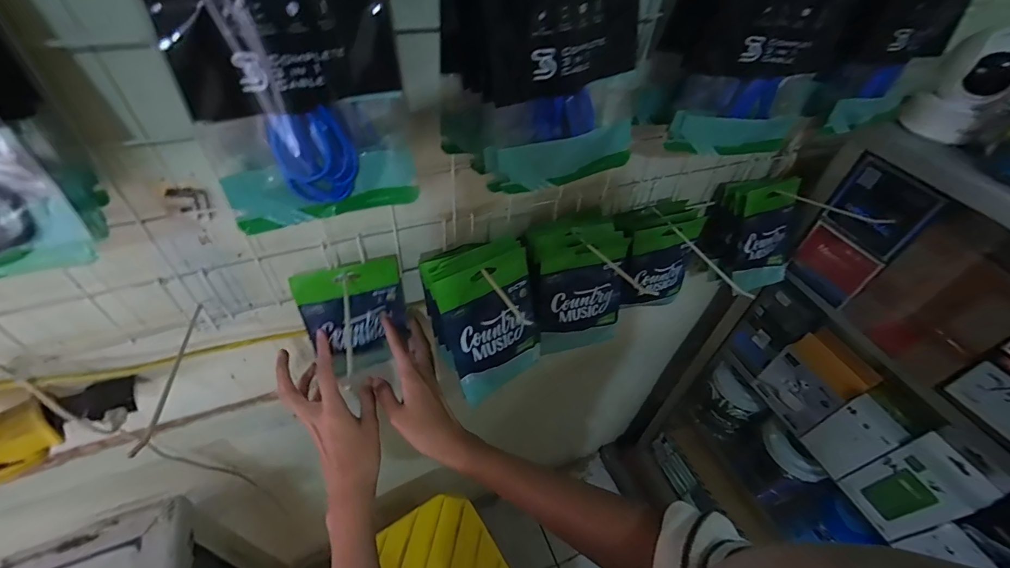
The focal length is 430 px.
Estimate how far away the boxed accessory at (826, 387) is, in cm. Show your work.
Edge pixels: (769, 407), (854, 352)
True span ≈ 16.6 cm
Span in pixels = √((854 - 769)² + (407 - 352)²) = 101 px
Depth = focal length · true span / span in pixels = 430 · 16.6 / 101 = 70.7 cm
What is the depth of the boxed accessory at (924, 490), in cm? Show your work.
Edge pixels: (865, 517), (1003, 449)
True span ≈ 21.1 cm
Span in pixels = √((1003 - 865)² + (517 - 449)²) = 154 px
Depth = focal length · true span / span in pixels = 430 · 21.1 / 154 = 58.9 cm
